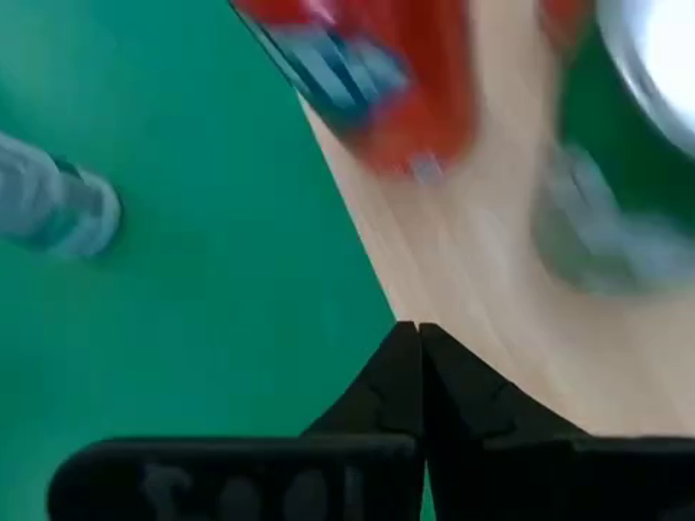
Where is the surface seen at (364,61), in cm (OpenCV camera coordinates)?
(0.5, -5.4, 12.6)

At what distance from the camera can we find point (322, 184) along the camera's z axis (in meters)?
0.276

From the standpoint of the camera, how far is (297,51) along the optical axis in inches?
4.89

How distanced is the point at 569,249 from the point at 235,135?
214 mm

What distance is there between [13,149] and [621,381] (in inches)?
12.08

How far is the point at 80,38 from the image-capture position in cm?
37.0

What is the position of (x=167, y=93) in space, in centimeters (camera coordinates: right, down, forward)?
(-12.3, -11.5, 33.0)

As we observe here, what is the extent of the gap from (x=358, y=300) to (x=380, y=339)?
24mm

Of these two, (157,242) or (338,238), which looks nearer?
(338,238)

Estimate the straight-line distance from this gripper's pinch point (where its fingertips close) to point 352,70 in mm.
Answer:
76

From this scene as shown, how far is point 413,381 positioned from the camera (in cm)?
7.5

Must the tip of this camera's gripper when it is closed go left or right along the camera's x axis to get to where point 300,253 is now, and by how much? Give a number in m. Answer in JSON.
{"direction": "left", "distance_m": 0.044}

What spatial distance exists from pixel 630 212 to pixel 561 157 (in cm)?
3.5

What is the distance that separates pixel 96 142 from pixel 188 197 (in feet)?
0.312

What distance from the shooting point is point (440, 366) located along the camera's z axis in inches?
3.18

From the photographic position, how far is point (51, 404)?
304mm

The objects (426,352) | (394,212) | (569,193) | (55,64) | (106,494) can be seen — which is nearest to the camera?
(106,494)

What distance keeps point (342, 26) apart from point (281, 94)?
19.5 cm

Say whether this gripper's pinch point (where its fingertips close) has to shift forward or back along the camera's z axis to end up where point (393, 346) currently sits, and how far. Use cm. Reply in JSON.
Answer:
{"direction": "back", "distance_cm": 1.8}

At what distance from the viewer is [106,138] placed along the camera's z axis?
13.33 inches

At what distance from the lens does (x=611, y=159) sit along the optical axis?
0.604 ft

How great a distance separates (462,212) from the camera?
0.657ft

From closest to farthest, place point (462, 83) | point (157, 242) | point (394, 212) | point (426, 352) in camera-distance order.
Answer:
point (426, 352), point (462, 83), point (394, 212), point (157, 242)

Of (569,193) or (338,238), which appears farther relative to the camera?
(338,238)

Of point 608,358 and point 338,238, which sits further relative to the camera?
point 338,238

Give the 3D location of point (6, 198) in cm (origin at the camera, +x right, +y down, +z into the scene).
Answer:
(-17.2, -3.1, 24.6)

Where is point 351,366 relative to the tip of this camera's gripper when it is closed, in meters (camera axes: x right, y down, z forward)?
(-0.015, 0.037, 0.139)
